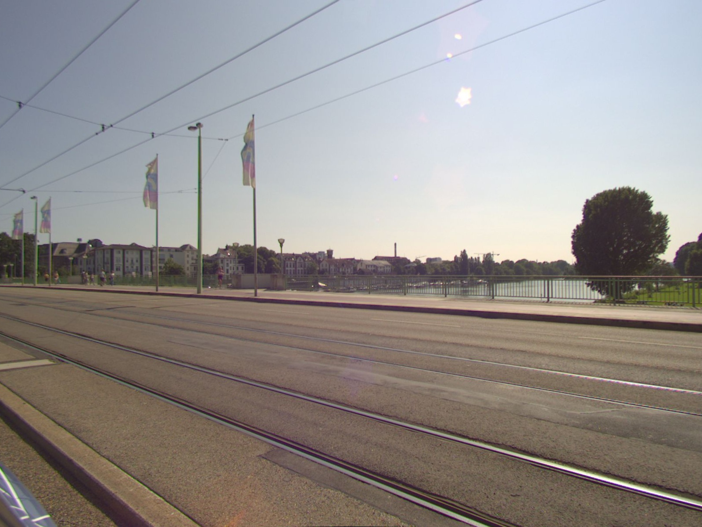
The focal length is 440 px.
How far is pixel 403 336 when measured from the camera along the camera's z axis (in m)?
10.00

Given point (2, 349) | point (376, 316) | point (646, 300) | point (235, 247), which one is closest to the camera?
point (2, 349)

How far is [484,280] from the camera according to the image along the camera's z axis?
20.4m

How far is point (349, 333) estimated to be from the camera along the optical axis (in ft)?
31.6

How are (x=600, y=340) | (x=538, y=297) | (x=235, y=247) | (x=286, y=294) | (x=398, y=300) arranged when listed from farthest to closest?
(x=235, y=247), (x=286, y=294), (x=398, y=300), (x=538, y=297), (x=600, y=340)

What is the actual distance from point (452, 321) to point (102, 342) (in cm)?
937

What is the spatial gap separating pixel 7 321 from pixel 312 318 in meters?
9.22

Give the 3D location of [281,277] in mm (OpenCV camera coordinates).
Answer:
(-4698, 953, 29774)

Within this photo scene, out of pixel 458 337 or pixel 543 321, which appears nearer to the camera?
pixel 458 337

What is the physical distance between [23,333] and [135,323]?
256 cm

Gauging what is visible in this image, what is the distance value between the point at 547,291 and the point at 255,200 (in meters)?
15.6

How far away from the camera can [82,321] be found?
12.8 m

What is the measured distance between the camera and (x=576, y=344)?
28.3ft

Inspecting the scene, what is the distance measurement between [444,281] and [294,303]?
293 inches

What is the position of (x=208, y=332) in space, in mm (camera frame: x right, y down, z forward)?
(-3369, 1575, 10343)

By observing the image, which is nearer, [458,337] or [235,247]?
[458,337]

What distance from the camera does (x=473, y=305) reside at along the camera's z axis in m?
17.7

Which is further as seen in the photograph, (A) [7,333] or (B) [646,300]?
(B) [646,300]

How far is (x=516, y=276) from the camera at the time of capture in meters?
19.4

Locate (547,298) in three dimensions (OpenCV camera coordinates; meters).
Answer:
(8.30, 1.46, 18.49)

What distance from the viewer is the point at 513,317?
1417cm

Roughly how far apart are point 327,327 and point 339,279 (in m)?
14.8

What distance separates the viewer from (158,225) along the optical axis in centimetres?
3241
